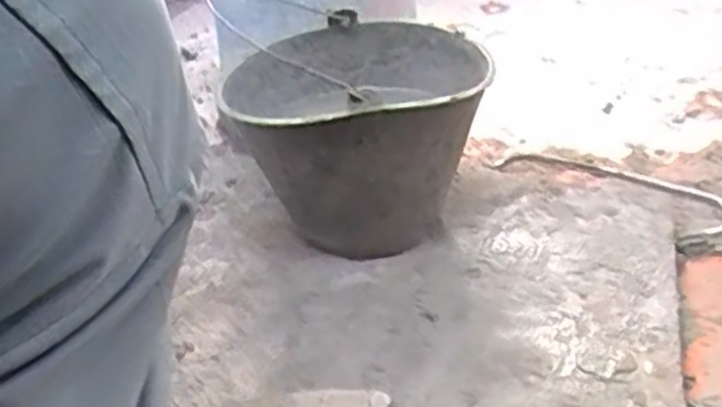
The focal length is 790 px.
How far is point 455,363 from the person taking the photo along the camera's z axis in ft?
2.35

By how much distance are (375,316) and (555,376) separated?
17.9 centimetres

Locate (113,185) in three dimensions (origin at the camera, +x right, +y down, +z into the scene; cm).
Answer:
(-7.0, -0.5, 22.1)

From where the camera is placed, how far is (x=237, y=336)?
0.76m

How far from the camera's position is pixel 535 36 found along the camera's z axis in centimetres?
138.1

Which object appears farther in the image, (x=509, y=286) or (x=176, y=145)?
(x=509, y=286)

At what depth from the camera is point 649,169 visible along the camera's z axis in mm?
1014

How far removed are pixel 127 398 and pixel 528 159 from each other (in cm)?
84.5

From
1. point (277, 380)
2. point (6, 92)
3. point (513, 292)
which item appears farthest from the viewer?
point (513, 292)

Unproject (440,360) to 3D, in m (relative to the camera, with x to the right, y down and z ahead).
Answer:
(0.072, 0.144, 0.721)

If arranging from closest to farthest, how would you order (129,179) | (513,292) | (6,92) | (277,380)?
(6,92)
(129,179)
(277,380)
(513,292)

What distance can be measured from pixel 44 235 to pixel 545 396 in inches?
21.82

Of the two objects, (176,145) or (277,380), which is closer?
(176,145)

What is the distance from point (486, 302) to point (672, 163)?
388 millimetres

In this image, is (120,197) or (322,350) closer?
(120,197)

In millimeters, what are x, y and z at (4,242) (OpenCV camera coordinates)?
(-93, 10, 204)

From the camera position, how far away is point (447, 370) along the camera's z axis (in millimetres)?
712

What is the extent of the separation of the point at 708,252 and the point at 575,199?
5.83 inches

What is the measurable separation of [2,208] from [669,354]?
2.113 ft

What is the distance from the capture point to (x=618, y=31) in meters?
1.38

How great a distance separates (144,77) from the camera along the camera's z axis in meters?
0.22

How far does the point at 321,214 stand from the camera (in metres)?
0.81

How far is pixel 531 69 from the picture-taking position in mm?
1313
